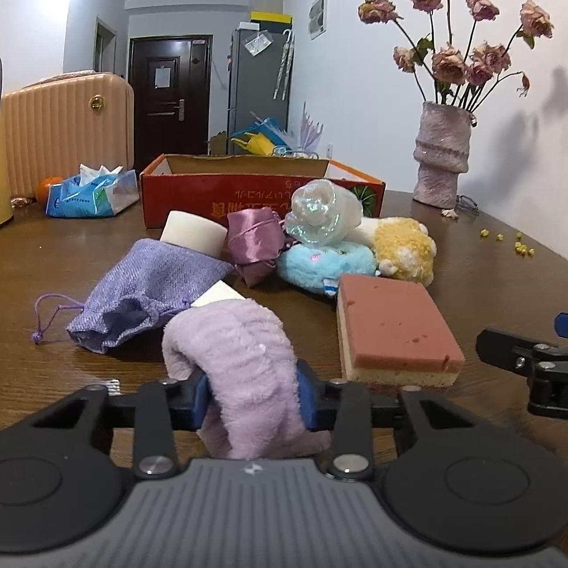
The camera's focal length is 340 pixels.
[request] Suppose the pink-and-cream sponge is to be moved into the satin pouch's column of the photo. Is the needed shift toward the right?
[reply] no
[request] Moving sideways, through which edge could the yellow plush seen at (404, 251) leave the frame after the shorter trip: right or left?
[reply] right
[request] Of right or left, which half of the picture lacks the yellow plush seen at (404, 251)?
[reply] left
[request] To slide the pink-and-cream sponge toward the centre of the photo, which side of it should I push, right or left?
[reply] right
